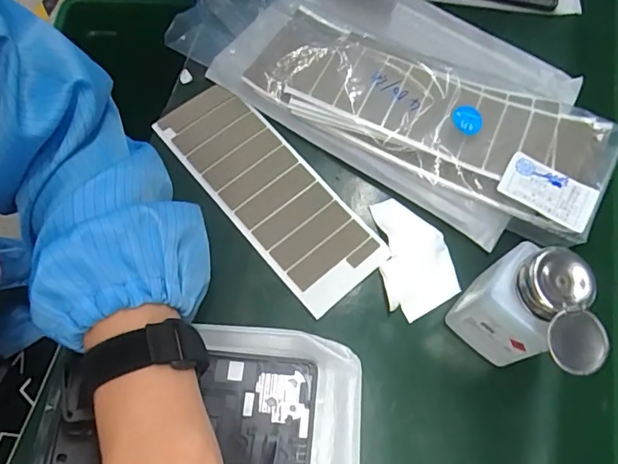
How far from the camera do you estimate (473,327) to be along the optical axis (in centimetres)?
32.9

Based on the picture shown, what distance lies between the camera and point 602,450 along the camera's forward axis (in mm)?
337

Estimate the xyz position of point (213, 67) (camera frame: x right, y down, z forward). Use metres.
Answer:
(-0.083, -0.143, 0.422)

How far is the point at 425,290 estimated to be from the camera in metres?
0.37

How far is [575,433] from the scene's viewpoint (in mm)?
338

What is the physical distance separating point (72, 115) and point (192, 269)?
0.11 meters

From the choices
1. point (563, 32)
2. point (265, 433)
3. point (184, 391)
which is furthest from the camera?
point (563, 32)

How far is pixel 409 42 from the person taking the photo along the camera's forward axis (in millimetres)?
439

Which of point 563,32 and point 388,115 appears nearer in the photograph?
point 388,115

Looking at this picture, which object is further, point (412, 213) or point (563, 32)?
point (563, 32)

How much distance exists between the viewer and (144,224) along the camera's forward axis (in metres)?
0.27

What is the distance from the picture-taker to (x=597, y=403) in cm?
34.6

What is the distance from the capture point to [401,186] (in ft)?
1.29

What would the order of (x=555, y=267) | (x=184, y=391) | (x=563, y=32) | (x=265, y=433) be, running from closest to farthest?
(x=184, y=391) < (x=555, y=267) < (x=265, y=433) < (x=563, y=32)

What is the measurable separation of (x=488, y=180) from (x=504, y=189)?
15 mm

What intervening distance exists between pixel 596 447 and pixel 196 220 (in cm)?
31.3

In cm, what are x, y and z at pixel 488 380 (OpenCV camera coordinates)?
(12.8, 10.5, 34.6)

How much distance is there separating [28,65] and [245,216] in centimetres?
17.5

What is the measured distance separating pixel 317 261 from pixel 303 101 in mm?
133

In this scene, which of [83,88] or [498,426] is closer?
[83,88]

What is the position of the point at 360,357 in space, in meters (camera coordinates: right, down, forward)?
(0.037, 0.090, 0.351)

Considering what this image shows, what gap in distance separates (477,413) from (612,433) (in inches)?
3.83

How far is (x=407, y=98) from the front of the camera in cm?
39.6
